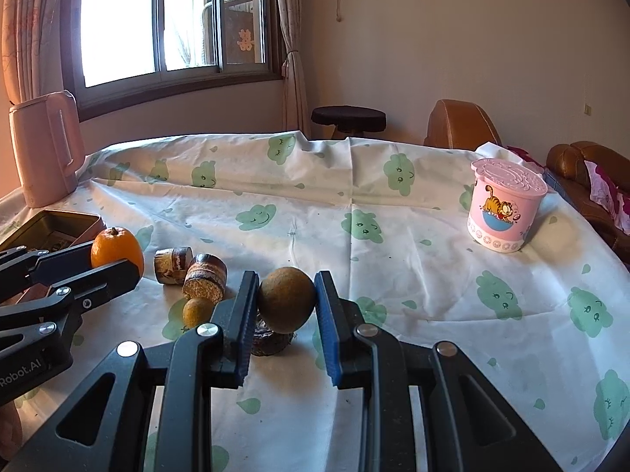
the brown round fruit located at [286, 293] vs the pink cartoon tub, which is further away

the pink cartoon tub

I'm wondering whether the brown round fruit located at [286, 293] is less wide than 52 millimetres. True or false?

true

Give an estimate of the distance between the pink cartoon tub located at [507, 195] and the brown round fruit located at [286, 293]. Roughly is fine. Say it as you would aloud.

two hundred fifty-one millimetres

